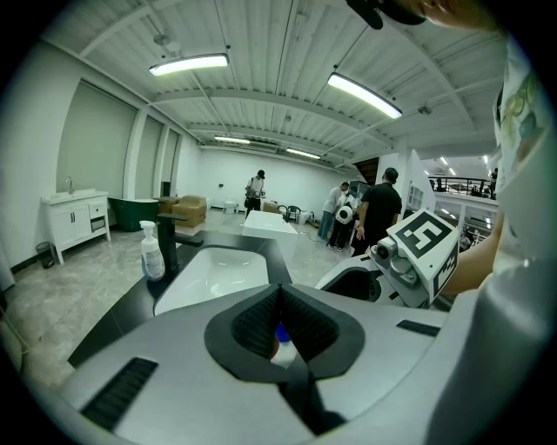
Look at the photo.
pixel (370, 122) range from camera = 214 centimeters
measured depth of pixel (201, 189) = 503 centimeters
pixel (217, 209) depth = 507 centimeters
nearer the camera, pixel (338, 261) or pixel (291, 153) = pixel (338, 261)
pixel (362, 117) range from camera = 210 centimeters
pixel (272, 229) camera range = 194 centimeters
